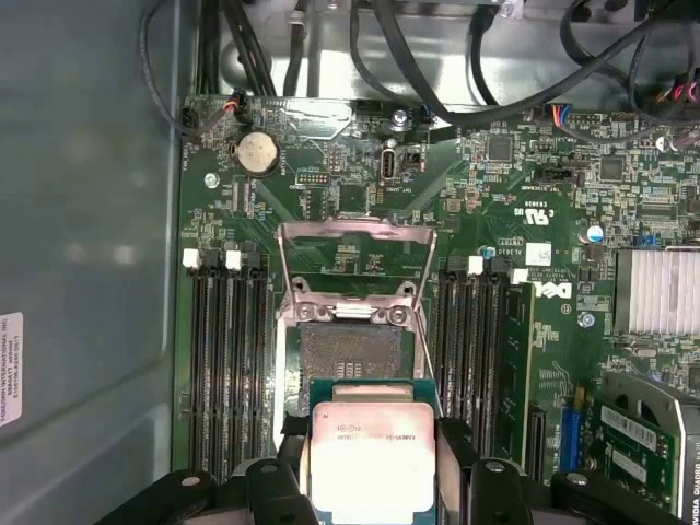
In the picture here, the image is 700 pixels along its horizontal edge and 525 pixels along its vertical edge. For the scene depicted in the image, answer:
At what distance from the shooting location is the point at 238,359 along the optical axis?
0.728 feet

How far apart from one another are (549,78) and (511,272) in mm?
113

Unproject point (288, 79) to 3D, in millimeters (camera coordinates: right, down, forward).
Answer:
(-33, -103, 234)

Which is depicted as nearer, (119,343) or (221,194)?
(119,343)

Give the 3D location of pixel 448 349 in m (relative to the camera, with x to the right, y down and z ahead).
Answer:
(0.051, 0.041, 0.221)

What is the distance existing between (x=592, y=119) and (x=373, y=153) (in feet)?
0.374

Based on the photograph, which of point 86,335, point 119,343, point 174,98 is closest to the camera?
point 86,335

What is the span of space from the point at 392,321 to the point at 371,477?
0.083 metres

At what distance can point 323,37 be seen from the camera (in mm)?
234

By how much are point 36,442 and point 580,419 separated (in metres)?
0.225

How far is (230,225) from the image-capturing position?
0.222m

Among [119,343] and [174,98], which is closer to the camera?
[119,343]

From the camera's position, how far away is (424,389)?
0.158 meters

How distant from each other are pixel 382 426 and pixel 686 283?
0.577ft

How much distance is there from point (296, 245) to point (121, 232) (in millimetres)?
82

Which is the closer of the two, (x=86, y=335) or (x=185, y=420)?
(x=86, y=335)

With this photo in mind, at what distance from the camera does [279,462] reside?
0.111 metres

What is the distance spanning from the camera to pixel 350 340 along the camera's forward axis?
0.721 ft

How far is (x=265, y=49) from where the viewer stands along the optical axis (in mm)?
236

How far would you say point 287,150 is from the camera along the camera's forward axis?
22.2 centimetres

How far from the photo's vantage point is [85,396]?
0.152 meters

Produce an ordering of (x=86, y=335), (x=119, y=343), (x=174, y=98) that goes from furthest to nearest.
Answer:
1. (x=174, y=98)
2. (x=119, y=343)
3. (x=86, y=335)

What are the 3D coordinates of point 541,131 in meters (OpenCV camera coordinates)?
(0.099, -0.070, 0.221)
